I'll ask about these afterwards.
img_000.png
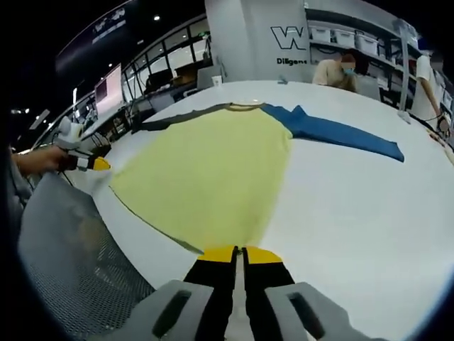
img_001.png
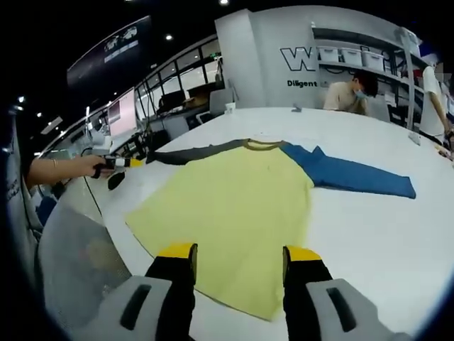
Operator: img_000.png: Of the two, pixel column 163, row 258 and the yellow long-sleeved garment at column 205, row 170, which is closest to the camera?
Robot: pixel column 163, row 258
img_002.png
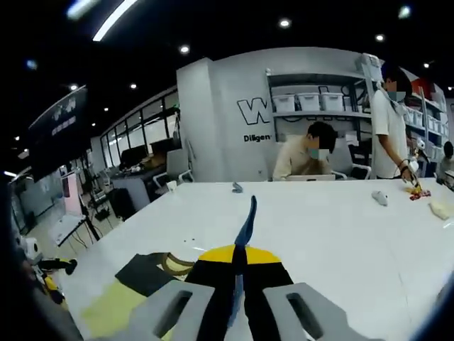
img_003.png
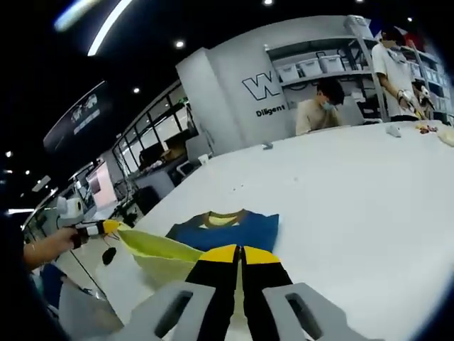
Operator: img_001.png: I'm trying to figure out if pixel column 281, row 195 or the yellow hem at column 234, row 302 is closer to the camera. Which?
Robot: yellow hem at column 234, row 302
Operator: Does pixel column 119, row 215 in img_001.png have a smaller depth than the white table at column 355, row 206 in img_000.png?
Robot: no
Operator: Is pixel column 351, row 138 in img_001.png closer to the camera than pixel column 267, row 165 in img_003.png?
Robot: yes
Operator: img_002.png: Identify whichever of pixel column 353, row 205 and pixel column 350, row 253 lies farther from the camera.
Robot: pixel column 353, row 205
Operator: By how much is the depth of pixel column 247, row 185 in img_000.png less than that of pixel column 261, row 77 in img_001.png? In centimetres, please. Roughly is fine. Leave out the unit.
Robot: 191
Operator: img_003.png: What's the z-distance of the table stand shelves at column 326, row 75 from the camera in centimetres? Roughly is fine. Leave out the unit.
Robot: 133
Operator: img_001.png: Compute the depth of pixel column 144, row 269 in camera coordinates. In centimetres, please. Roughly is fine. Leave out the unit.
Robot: 18
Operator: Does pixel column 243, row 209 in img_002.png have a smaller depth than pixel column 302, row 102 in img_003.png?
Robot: yes
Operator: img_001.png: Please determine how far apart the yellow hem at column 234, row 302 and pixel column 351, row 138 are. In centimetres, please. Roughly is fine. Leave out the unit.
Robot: 61
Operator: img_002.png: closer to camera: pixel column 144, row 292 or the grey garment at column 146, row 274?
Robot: pixel column 144, row 292
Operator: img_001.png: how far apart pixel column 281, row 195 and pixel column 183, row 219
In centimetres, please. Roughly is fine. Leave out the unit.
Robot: 19
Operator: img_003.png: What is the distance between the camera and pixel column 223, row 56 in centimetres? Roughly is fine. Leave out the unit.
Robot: 214
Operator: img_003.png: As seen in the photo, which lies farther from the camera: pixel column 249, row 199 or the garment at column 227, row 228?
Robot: pixel column 249, row 199
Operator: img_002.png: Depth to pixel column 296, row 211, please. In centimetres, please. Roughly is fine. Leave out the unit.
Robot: 49
